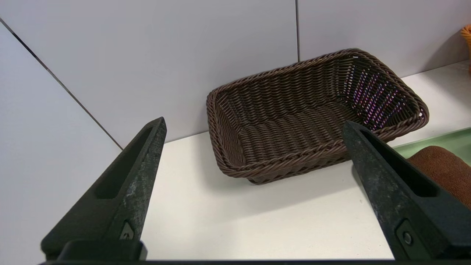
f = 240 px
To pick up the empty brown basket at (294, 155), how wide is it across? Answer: 18.9 centimetres
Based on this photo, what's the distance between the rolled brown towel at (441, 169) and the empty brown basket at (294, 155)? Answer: 18.1 centimetres
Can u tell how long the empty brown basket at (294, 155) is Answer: 29.7 centimetres
